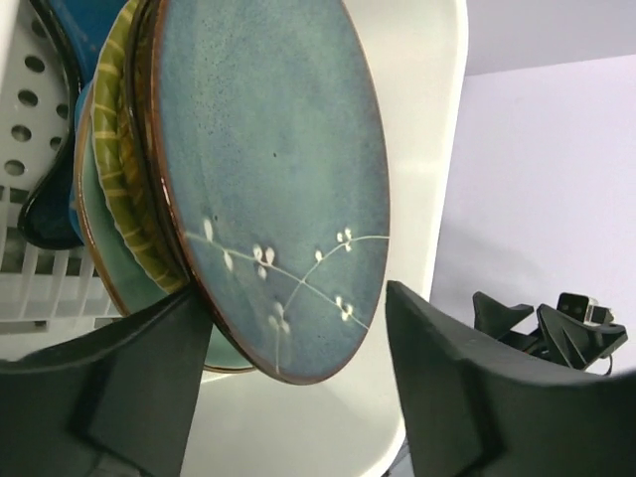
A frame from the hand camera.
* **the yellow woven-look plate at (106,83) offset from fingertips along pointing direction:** 3.1 cm.
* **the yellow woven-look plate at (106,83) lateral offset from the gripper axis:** Left by 5.9 cm.
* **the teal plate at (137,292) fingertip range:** 6.6 cm.
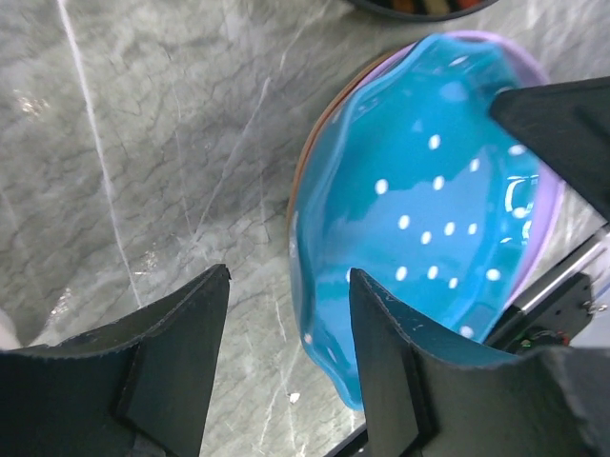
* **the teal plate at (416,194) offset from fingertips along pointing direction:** 7.9 cm.
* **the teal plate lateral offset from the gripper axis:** Right by 7.2 cm.
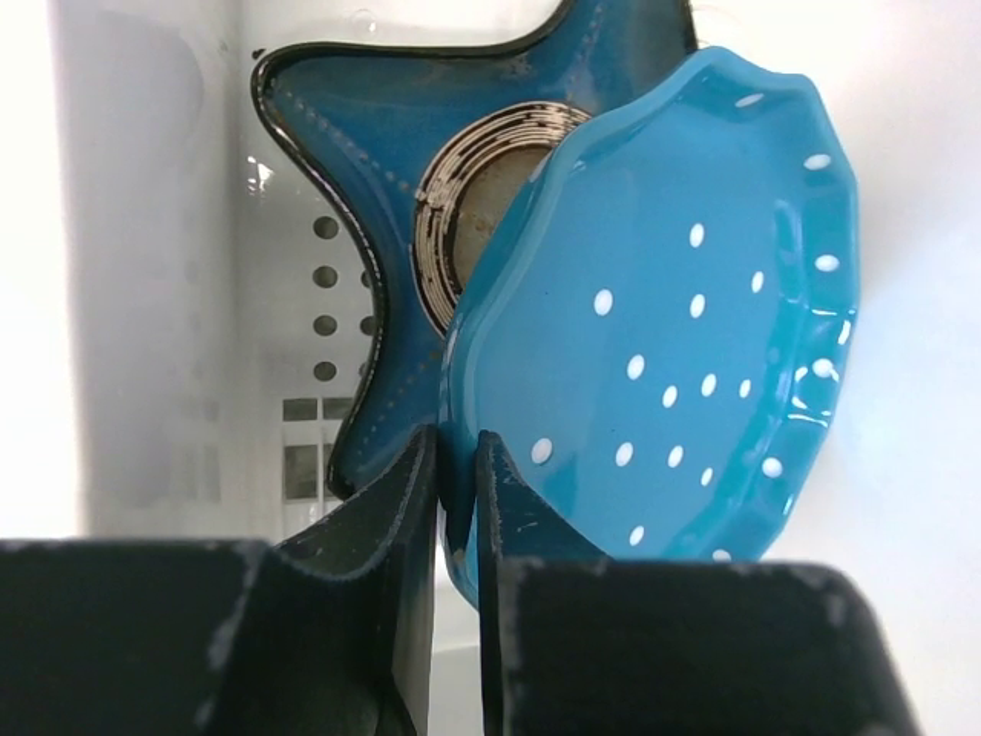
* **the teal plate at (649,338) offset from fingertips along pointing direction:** 5.0 cm.
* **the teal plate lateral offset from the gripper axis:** Right by 5.6 cm.
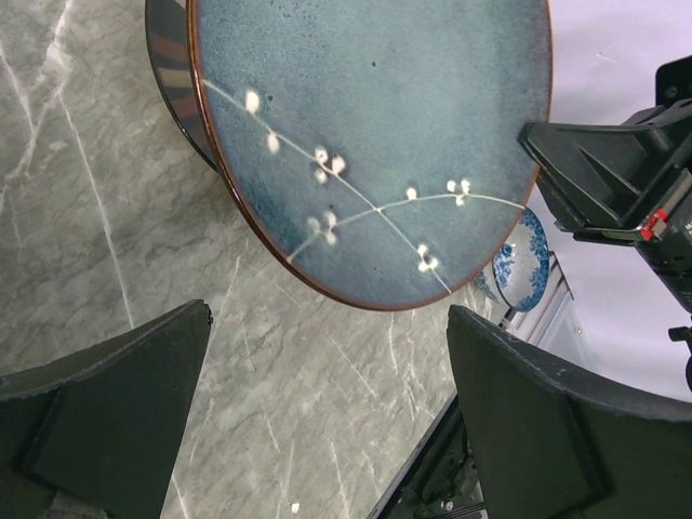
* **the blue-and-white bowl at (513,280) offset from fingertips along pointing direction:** 22.9 cm.
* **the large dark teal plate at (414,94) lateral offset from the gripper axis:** Right by 4.0 cm.
